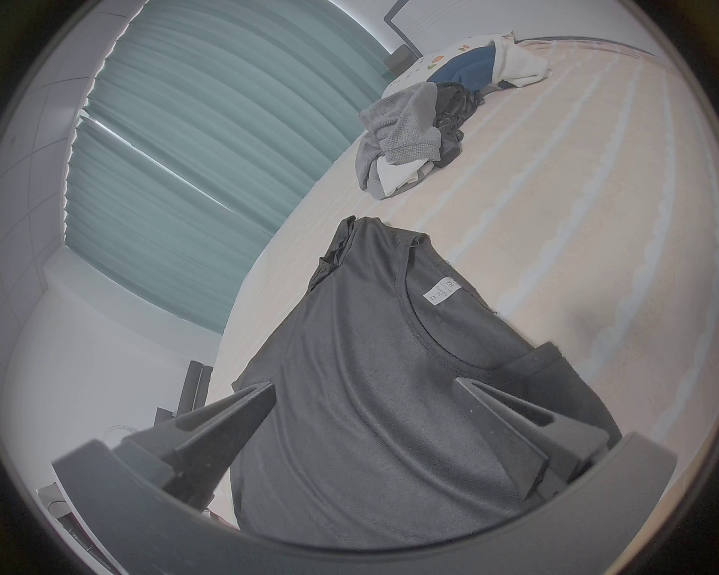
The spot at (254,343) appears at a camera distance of 0.508 metres.
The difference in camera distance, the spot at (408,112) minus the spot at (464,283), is 0.071 metres.
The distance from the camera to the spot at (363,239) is 0.305 metres.
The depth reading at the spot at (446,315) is 0.160 metres.
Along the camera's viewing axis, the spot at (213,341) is 2.104 metres out.
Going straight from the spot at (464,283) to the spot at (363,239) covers 0.183 metres.
